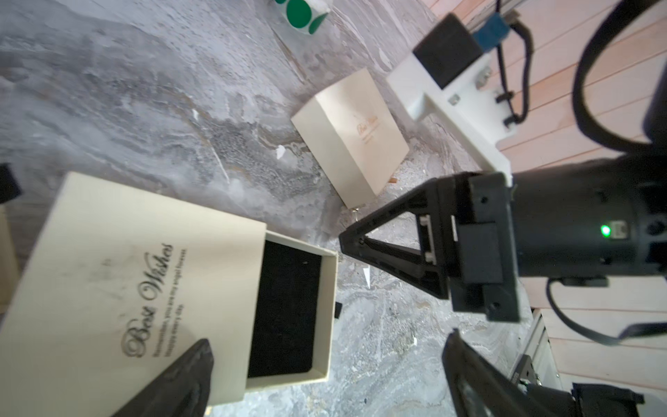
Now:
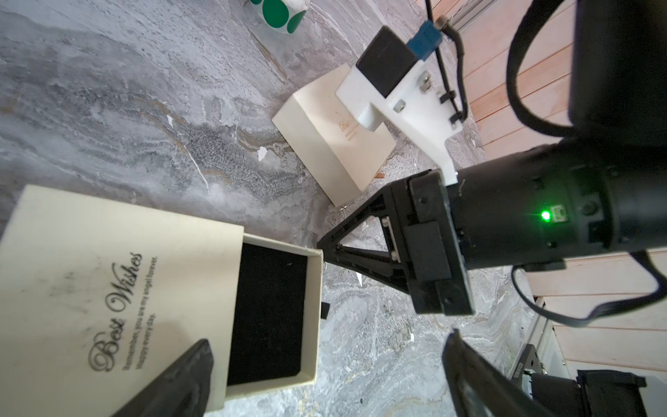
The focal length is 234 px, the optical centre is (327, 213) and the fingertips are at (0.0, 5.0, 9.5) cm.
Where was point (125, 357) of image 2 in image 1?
[155, 344]
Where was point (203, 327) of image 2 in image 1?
[226, 320]
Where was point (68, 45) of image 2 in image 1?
[103, 35]
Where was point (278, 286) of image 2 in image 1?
[294, 283]
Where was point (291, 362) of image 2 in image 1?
[303, 358]
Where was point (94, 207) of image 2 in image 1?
[129, 197]
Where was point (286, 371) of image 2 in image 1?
[298, 367]
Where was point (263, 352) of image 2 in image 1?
[278, 347]
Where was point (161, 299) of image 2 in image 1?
[189, 290]
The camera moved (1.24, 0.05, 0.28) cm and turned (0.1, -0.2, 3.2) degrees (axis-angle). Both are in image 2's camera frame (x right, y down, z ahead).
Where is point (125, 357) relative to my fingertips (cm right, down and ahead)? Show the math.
In image 1: (155, 344)
Lens distortion: small
Corrected for the turn = (155, 344) rotated by (-0.1, 0.2, -3.2) degrees = (164, 354)
Parallax in x = 164 - 125 = 39 px
Pixels from centre = 164 - 327 = -163 px
Depth = (focal length × move right - pixels from centre × move ahead) / parallax = (234 × 1.24 - (-163) × 0.28) / 39 = (290.16 - (-45.64)) / 39 = 335.8 / 39 = 8.6 cm
Right of the camera ≈ -7.5 cm
Down from the camera ≈ 5.0 cm
From the fingertips = (right, down, depth) - fingertips = (-7.5, 5.0, 8.6) - (0.0, 5.0, 9.5) = (-7.5, 0.0, -0.9) cm
Between the fingers? no
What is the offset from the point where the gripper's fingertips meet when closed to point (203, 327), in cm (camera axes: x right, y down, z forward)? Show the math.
In image 1: (226, 320)
Lens distortion: small
Corrected for the turn = (226, 320) rotated by (-0.1, 0.2, -3.2) degrees = (233, 326)
Parallax in x = 233 - 203 = 30 px
Pixels from centre = 233 - 327 = -94 px
Depth = (focal length × move right - pixels from centre × move ahead) / parallax = (234 × 1.24 - (-94) × 0.28) / 30 = (290.16 - (-26.32)) / 30 = 316.48 / 30 = 10.5 cm
Right of the camera ≈ -5.6 cm
Down from the camera ≈ 4.8 cm
From the fingertips = (right, down, depth) - fingertips = (-5.6, 4.8, 10.5) - (0.0, 5.0, 9.5) = (-5.6, -0.2, 1.0) cm
Between the fingers? no
